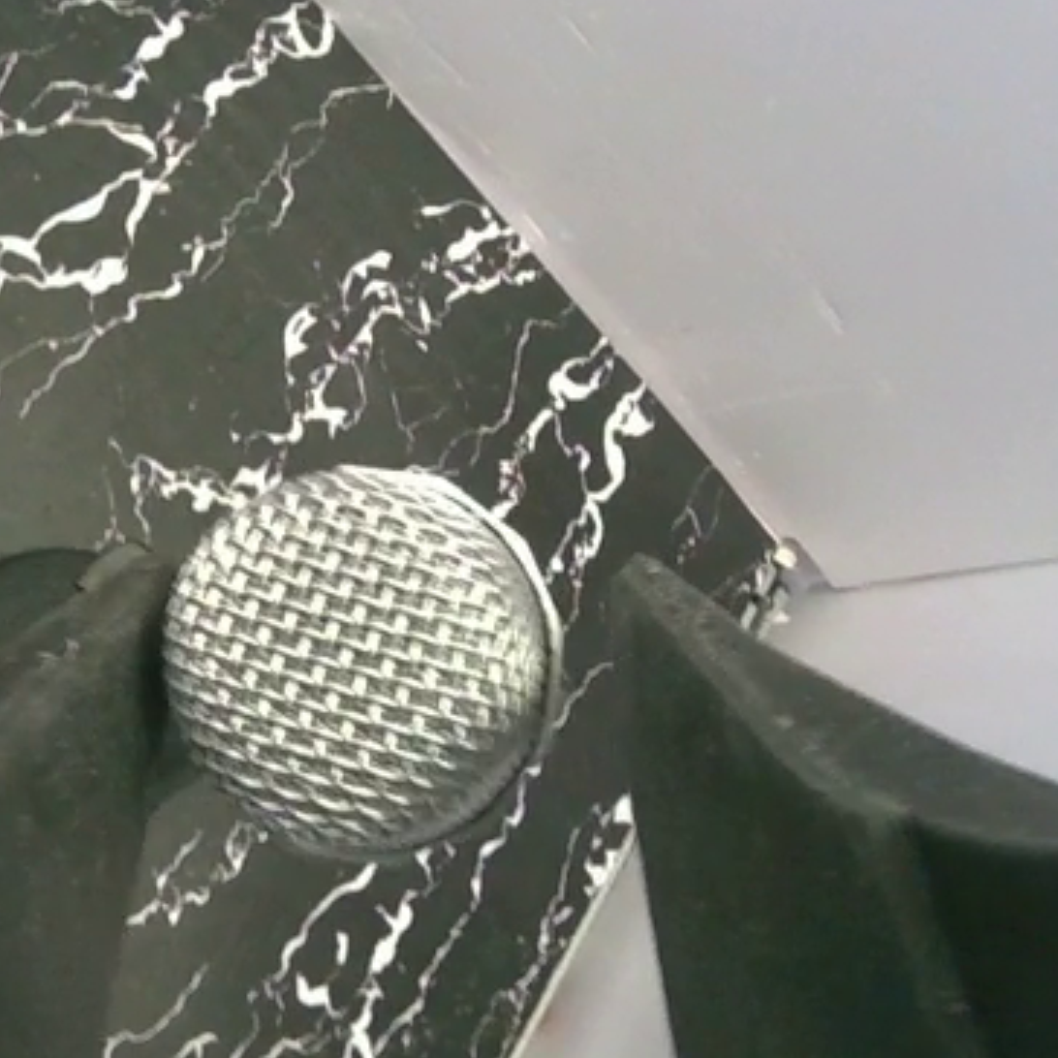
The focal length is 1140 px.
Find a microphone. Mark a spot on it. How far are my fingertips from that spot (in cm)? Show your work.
Where the fingertips would meet: at (391, 587), depth ≈ 14.9 cm
Microphone: at (364, 629), depth ≈ 13.1 cm
Ahead = object depth - fingertip depth = 13.1 - 14.9 = -1.8 cm
Right of the fingertips ≈ -0.3 cm
Down from the fingertips ≈ 0.2 cm
Straight-line distance = √(ahead² + right² + down²) = √((-1.8)² + (-0.3)² + 0.2²) = 1.8 cm
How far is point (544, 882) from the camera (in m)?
0.52
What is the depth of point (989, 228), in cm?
45.5
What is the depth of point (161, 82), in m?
0.50
